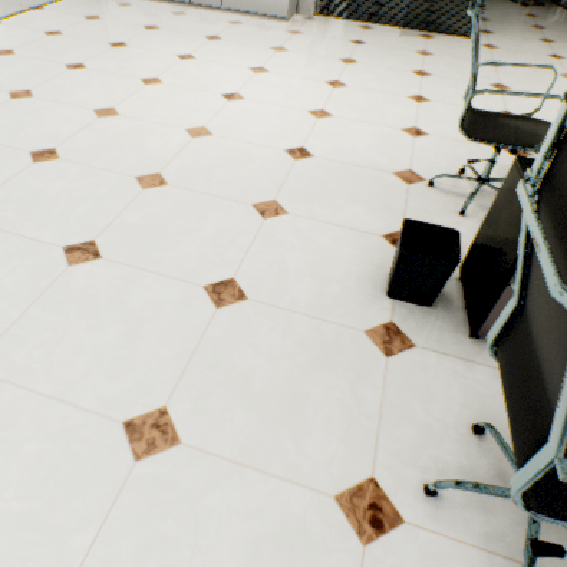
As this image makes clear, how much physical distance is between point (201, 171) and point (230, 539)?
2154 millimetres

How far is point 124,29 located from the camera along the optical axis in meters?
4.95

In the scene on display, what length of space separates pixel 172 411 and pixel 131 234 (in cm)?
108

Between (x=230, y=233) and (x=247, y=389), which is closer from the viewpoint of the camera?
(x=247, y=389)

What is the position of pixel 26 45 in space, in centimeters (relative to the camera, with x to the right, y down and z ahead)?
(-252, -233, 427)

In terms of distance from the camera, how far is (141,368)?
173cm

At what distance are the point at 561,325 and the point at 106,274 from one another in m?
1.79

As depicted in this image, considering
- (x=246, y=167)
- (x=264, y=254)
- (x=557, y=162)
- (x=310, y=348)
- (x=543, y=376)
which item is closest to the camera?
(x=557, y=162)

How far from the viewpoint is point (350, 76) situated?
14.8ft

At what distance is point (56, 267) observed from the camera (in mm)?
2077

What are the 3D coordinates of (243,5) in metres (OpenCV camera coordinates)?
(-0.53, -3.52, 5.78)

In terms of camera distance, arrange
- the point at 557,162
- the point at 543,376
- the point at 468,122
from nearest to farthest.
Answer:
the point at 557,162 → the point at 543,376 → the point at 468,122

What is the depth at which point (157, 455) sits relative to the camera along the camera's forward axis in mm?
1491

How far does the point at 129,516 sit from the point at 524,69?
579 centimetres

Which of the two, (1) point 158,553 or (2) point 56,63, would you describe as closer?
(1) point 158,553

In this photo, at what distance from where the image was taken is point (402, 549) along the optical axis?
1402mm

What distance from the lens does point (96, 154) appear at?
2890mm

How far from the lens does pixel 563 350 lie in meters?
0.91

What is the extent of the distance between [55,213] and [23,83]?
1.96 metres

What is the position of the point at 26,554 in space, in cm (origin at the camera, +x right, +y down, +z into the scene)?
(-72, 76, 123)

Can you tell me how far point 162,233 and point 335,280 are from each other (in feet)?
3.03

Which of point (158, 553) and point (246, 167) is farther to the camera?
point (246, 167)

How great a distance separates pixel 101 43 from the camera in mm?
4517
